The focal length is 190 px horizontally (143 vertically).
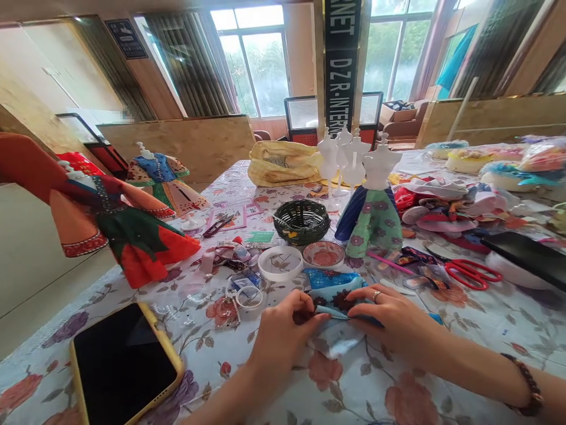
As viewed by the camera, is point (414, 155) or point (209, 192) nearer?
point (209, 192)

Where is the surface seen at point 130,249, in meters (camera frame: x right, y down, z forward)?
(-0.244, 0.081, 0.338)

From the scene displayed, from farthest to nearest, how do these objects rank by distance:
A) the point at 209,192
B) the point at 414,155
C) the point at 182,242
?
1. the point at 414,155
2. the point at 209,192
3. the point at 182,242

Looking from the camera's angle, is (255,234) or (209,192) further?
(209,192)

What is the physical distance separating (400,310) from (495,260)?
9.71 inches

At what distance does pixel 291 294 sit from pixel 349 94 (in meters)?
2.467

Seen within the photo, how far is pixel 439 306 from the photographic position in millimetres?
240

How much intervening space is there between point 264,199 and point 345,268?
41.9cm

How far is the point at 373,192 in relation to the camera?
287 mm

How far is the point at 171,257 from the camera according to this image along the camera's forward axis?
0.402 m

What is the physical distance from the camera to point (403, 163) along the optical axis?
815mm

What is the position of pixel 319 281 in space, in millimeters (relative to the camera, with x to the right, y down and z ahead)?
(60, 152, 303)

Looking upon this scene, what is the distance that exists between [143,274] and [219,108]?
264.4 centimetres

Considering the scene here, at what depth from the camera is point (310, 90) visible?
10.830 feet

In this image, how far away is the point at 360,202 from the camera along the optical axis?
325 mm

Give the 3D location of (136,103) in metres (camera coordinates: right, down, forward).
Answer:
(-1.559, -1.560, 2.287)

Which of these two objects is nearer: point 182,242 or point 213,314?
point 213,314

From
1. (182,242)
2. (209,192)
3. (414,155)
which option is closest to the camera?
(182,242)

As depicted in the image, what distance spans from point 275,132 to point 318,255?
4.209 m

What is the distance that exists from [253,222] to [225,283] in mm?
223

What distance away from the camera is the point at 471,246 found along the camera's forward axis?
32.8 centimetres

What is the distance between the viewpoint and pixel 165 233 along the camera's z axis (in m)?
0.373

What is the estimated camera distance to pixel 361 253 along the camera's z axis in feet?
1.077
